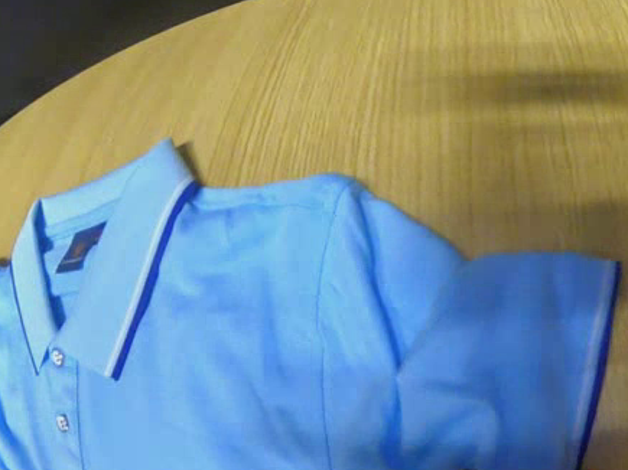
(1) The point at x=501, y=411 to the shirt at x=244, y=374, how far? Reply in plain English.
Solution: Measured point to point, the point at x=501, y=411 and the shirt at x=244, y=374 are 93 millimetres apart.
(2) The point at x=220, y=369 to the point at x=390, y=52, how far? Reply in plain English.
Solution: Measured point to point, the point at x=220, y=369 and the point at x=390, y=52 are 175 millimetres apart.
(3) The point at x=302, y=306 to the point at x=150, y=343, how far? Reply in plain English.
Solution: Measured point to point, the point at x=302, y=306 and the point at x=150, y=343 are 75 millimetres apart.
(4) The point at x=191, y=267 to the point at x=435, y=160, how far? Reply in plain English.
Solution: Measured point to point, the point at x=191, y=267 and the point at x=435, y=160 are 111 millimetres apart.
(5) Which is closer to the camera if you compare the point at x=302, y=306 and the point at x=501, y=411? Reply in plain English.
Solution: In the depth comparison of the point at x=302, y=306 and the point at x=501, y=411, the closer one is the point at x=501, y=411.
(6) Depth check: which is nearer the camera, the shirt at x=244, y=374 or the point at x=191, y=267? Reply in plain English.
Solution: Comparing the shirt at x=244, y=374 and the point at x=191, y=267, the smaller distance from the camera belongs to the shirt at x=244, y=374.
